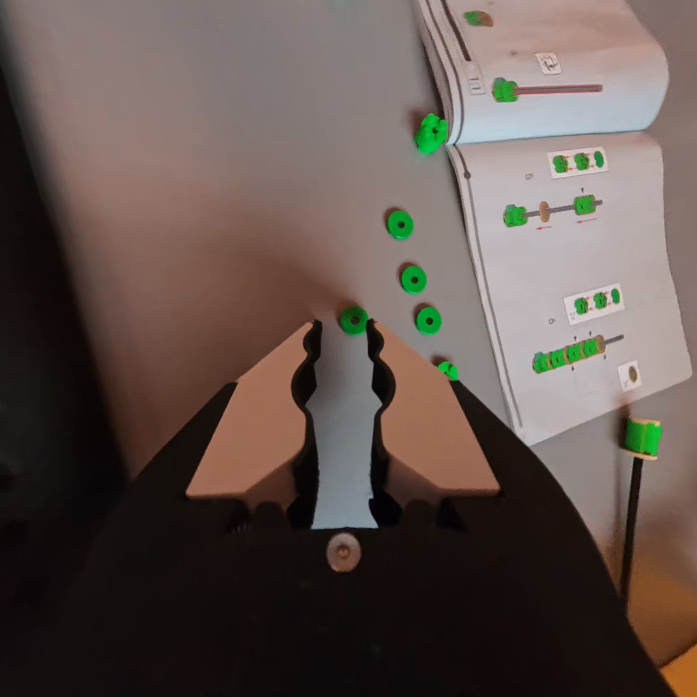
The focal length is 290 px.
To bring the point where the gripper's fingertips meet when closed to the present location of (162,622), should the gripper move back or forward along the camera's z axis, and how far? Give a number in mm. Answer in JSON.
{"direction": "back", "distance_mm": 110}

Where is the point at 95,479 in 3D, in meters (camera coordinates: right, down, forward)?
(-0.101, 0.052, 0.117)

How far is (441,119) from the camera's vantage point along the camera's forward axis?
0.17 m

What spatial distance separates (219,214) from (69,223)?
2.44 inches

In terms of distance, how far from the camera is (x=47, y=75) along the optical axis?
0.13 metres

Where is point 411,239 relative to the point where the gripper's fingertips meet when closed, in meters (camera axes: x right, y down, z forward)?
(0.039, -0.051, 0.019)

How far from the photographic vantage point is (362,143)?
0.17 metres

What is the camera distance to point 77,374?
0.12 metres

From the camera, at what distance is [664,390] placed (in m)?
0.22

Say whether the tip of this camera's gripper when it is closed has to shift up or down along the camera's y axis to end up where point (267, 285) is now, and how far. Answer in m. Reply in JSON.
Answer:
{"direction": "up", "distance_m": 0.019}

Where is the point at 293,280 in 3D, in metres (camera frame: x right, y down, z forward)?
(-0.029, -0.036, 0.154)

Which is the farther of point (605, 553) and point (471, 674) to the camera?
point (605, 553)

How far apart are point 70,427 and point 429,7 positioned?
0.946 feet

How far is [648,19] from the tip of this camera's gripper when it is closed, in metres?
0.35

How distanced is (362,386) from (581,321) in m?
0.17

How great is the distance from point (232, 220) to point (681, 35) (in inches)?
15.45

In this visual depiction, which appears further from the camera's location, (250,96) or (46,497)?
(250,96)

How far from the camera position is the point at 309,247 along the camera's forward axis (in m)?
0.16

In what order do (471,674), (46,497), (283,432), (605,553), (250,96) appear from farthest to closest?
(605,553)
(250,96)
(46,497)
(283,432)
(471,674)

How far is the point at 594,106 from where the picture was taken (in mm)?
194

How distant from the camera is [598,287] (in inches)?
8.20

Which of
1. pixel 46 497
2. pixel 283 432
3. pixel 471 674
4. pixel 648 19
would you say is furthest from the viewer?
pixel 648 19

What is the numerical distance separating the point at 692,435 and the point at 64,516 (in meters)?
0.40

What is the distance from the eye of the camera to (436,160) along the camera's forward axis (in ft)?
0.58

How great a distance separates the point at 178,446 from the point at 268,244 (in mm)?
110

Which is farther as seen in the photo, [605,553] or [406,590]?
[605,553]

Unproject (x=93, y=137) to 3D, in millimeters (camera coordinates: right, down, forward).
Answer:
(-115, -95, 132)
